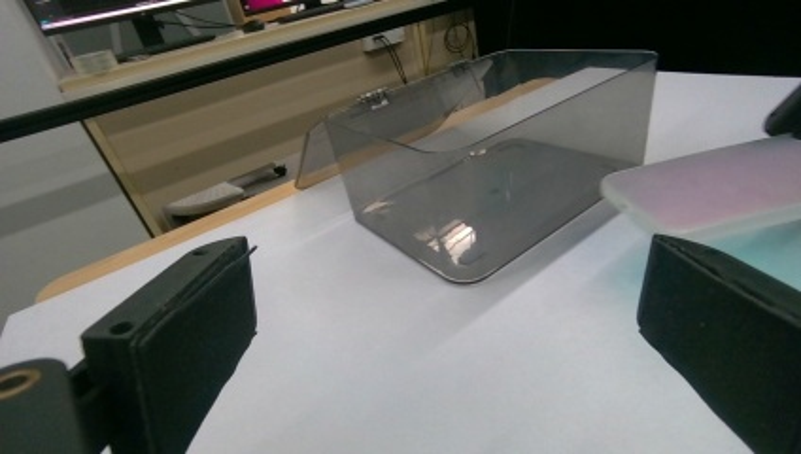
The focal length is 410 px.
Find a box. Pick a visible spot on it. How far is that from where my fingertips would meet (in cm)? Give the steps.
Where the fingertips would meet: at (436, 254), depth ~ 11.4 cm
Box: at (477, 150), depth ~ 23.2 cm
Forward = object depth - fingertip depth = 23.2 - 11.4 = 11.8 cm
Right of the fingertips ~ 3.3 cm
Down from the fingertips ~ -5.1 cm
Total distance = sqrt(forward**2 + right**2 + down**2) = sqrt(11.8**2 + 3.3**2 + (-5.1)**2) = 13.3 cm
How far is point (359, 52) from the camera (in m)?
1.50
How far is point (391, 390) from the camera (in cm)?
21.9
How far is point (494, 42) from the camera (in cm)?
151.6
